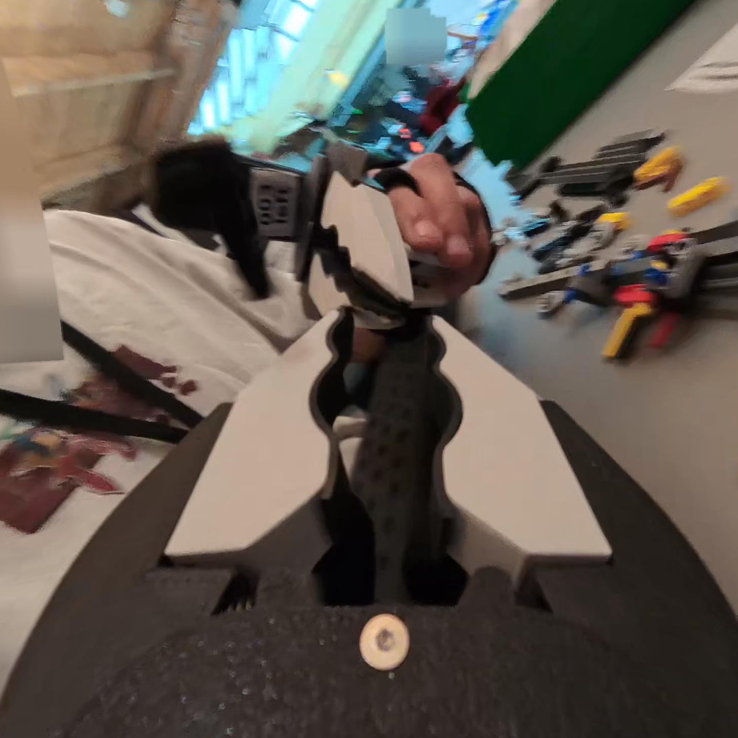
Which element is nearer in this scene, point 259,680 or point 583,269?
point 259,680

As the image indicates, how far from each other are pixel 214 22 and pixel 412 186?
563.5 cm

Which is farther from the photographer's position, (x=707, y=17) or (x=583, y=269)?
(x=707, y=17)

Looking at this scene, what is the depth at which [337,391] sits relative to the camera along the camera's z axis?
0.347 feet

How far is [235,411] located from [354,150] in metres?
0.144

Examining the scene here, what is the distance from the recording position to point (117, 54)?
13.361 feet

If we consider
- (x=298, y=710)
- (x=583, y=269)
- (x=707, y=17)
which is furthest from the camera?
(x=707, y=17)

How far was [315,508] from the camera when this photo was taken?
72 mm

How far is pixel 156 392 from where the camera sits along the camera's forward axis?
0.324 m

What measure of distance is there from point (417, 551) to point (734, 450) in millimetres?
136

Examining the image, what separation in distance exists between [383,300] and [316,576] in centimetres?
18.8

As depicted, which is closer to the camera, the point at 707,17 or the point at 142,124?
the point at 707,17

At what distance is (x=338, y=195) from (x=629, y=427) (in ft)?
0.534

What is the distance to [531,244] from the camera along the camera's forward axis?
0.341 metres

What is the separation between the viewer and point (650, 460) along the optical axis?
0.487ft

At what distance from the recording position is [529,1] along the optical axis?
0.387 metres

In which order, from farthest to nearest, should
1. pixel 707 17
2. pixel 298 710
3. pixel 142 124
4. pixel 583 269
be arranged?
pixel 142 124 > pixel 707 17 > pixel 583 269 > pixel 298 710

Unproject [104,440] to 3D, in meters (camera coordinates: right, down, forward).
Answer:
(-0.189, 0.052, 0.306)

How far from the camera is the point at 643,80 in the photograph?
1.156 feet

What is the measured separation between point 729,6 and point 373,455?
454mm

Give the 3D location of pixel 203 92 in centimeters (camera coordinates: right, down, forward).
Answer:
(-188.2, -318.9, 475.3)

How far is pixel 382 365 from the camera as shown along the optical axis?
398 millimetres

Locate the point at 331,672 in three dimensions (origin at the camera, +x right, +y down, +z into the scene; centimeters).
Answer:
(-0.4, 3.5, 4.8)
